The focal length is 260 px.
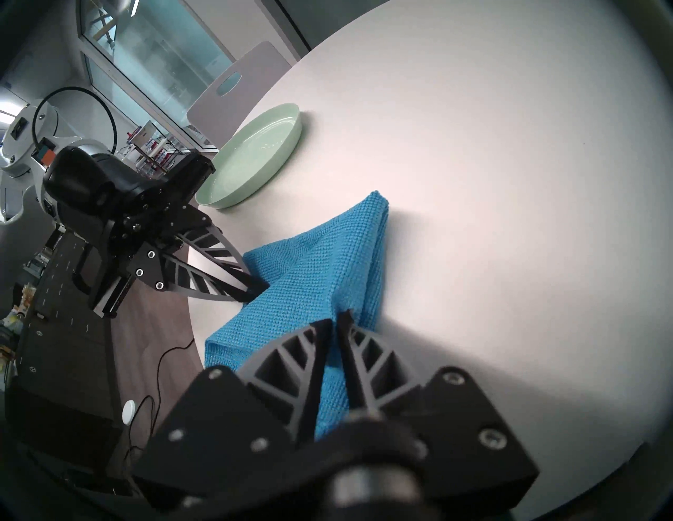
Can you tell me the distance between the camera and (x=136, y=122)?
12.925 ft

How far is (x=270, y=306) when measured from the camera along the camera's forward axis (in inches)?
6.70

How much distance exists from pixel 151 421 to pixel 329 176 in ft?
6.164

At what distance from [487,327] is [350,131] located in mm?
222

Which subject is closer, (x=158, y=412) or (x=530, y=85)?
(x=530, y=85)

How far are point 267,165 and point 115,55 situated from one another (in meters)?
3.939

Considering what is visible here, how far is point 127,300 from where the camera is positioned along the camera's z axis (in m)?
2.365

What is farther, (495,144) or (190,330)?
(190,330)

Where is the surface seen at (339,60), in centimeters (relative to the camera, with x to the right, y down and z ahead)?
(1.1, -33.0, 40.2)

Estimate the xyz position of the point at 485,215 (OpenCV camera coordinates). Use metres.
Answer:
(0.085, -0.022, 0.137)

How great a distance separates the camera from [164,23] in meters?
1.442

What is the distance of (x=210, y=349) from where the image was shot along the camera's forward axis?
0.579 feet

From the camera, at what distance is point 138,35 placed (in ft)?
5.674

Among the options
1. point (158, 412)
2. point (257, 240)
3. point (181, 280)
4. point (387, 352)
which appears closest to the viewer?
point (387, 352)

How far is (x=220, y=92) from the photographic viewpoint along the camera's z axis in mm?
931

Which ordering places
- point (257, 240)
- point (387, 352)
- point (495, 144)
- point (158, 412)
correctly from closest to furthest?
point (387, 352)
point (495, 144)
point (257, 240)
point (158, 412)

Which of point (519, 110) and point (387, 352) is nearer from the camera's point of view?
point (387, 352)

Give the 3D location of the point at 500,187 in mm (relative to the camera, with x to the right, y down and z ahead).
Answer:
(98, -39, 140)

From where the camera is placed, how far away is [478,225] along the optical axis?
13.6 centimetres

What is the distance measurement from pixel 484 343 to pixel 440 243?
0.059m

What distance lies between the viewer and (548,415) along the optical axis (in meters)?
0.079

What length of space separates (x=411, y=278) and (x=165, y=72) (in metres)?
3.242

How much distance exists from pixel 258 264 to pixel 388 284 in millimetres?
114
